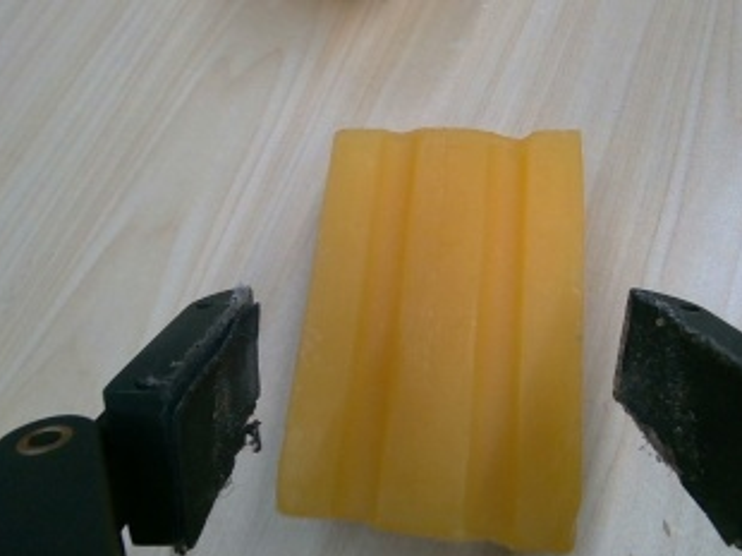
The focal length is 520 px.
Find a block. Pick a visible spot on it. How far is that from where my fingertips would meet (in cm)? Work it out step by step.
Where the fingertips would meet: pixel (437, 322), depth: about 11.4 cm
Block: pixel (441, 336), depth: about 12.8 cm
Forward = object depth - fingertip depth = 12.8 - 11.4 = 1.4 cm
Right of the fingertips: about 0.2 cm
Down from the fingertips: about 0.5 cm
Total distance = sqrt(forward^2 + right^2 + down^2) = sqrt(1.4^2 + 0.2^2 + 0.5^2) = 1.5 cm
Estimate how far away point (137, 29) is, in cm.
22.2
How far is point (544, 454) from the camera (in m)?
0.12
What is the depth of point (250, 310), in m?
0.09
